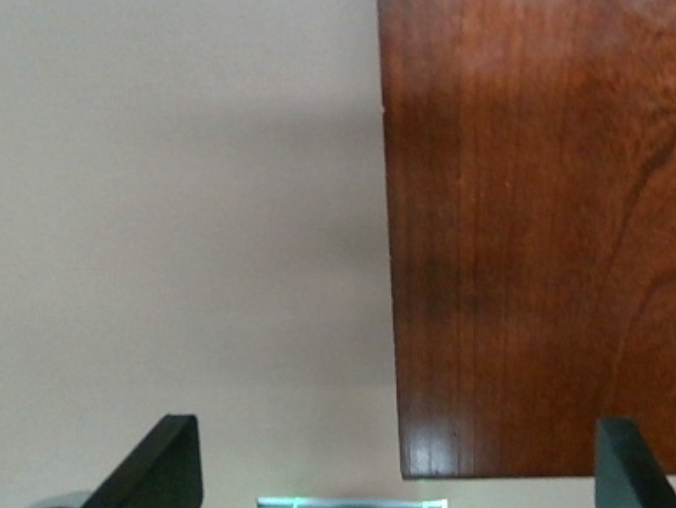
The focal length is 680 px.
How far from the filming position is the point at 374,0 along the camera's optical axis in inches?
19.58

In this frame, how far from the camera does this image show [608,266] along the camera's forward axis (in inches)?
13.49

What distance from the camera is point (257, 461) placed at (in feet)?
2.286

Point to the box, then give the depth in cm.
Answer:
(603, 205), 32.9 cm

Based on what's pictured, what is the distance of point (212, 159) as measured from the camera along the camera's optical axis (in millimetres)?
567

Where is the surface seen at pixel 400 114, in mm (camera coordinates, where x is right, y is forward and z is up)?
(31, 322, 67)

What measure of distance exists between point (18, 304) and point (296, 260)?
0.851 feet

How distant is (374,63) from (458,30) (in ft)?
0.727

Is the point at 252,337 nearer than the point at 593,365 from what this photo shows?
No

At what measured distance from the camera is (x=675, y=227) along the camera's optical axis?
33.0 cm

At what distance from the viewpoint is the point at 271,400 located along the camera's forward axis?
66.4 cm

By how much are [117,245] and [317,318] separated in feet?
0.602

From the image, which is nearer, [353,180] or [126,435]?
[353,180]

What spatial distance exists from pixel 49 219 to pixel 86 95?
0.388ft

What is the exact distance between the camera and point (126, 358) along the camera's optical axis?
0.660 meters

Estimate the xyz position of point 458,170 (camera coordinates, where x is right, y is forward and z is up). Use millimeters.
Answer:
(60, 330, 42)

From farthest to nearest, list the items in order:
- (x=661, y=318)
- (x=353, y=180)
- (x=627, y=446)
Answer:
(x=353, y=180) > (x=661, y=318) > (x=627, y=446)

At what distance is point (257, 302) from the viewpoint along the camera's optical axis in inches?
24.37
